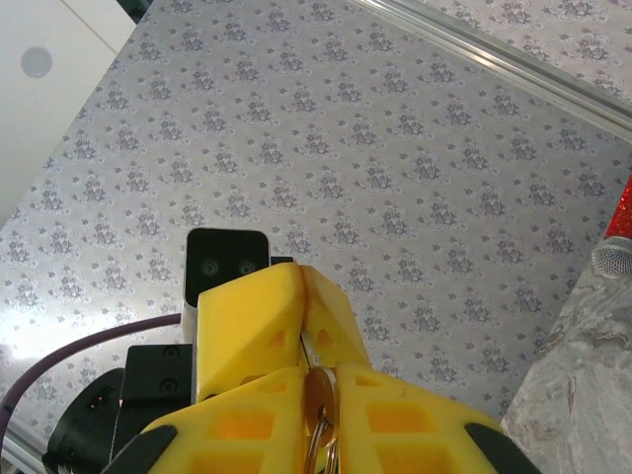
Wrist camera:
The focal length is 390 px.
- what is distance of pixel (481, 168) to the camera
I need it in meters. Number only.
= 0.685
- Which is closer to where the photo was taken from, pixel (12, 304) or pixel (529, 387)?
= pixel (529, 387)
- What's the straight distance from pixel (507, 346) over to pixel (219, 256)? I need it in meters. Number only.
= 0.606
- Going by depth from the camera, is pixel (89, 332) the nearer one relative to pixel (219, 256)?
= No
- Let me know the depth of pixel (507, 346). I need it in meters. Number only.
= 0.643
- Pixel (269, 136) is less than 0.48 m from camera, true?
= No
- Measure how far pixel (12, 304) and pixel (529, 387) are from each other. I need it in meters. Number only.
= 0.902
